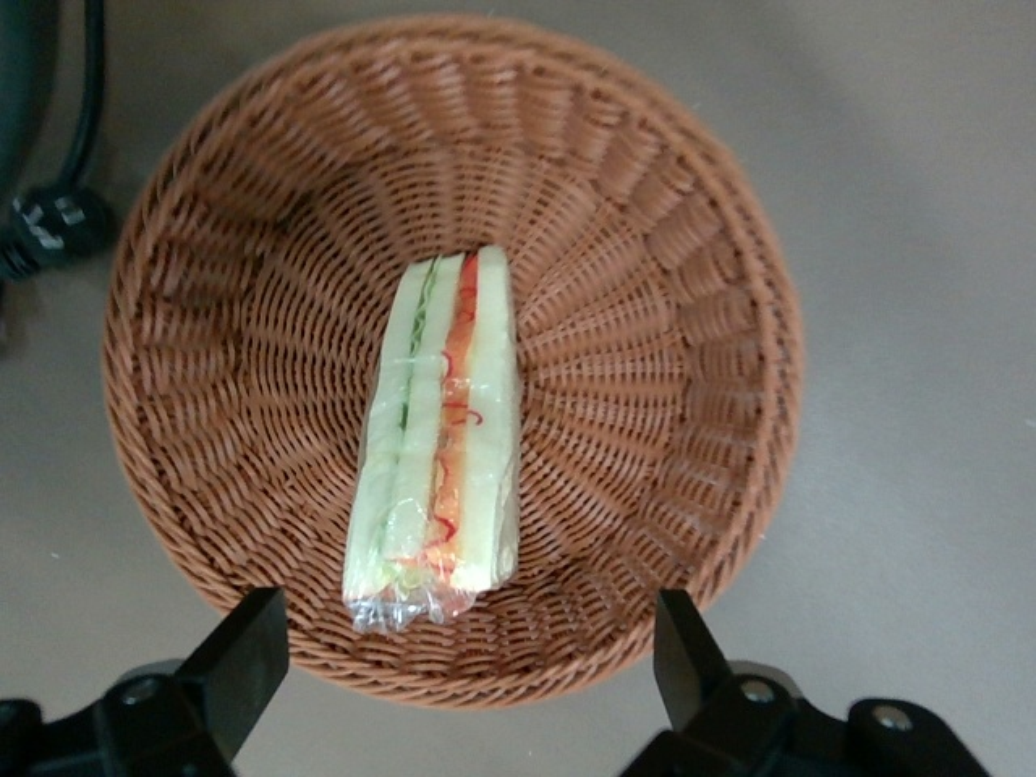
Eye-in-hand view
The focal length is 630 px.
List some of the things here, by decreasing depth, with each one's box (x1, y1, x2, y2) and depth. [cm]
- brown wicker basket: [104, 16, 801, 707]; 29.7 cm
- wrapped sandwich: [343, 246, 520, 631]; 20.1 cm

